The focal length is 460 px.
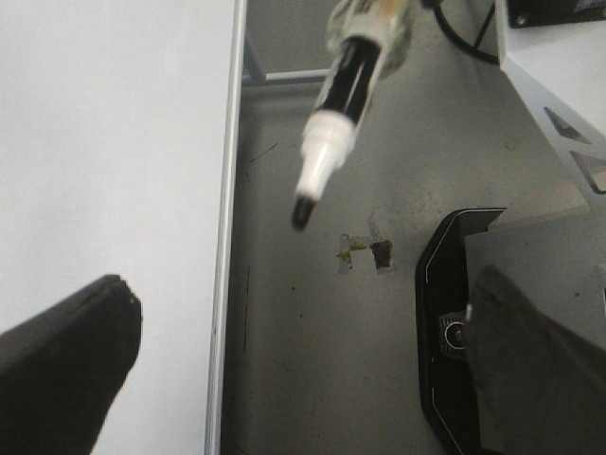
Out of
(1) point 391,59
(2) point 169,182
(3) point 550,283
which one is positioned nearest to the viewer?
(1) point 391,59

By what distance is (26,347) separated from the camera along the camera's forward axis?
0.233ft

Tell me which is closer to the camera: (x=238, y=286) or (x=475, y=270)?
(x=475, y=270)

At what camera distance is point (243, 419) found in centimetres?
106.7

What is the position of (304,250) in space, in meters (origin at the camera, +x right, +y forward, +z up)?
(0.002, 1.145, -0.109)

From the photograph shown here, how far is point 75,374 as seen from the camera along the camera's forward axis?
3.24 inches

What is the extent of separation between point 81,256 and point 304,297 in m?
0.786

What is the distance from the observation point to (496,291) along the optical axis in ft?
0.291

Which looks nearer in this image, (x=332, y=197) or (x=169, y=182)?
(x=169, y=182)

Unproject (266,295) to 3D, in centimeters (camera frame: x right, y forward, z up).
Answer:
(-9.1, 113.3, -21.6)

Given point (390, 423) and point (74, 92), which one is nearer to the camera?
point (74, 92)

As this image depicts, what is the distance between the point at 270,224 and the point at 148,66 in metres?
0.752

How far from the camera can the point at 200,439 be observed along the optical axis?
0.432m

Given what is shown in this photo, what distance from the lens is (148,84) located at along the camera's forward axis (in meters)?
0.447

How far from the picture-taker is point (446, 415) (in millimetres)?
890

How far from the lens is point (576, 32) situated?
404 millimetres

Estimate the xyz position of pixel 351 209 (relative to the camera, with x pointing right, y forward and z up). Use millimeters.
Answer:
(120, 1154, -6)

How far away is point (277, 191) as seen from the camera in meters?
1.199

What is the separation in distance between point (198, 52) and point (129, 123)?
0.130 m

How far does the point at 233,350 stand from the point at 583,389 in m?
1.115

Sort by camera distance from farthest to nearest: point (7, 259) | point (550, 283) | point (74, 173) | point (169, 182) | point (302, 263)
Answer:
1. point (302, 263)
2. point (550, 283)
3. point (169, 182)
4. point (74, 173)
5. point (7, 259)

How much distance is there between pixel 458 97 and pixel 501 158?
7.61 inches

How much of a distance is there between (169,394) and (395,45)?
372 mm
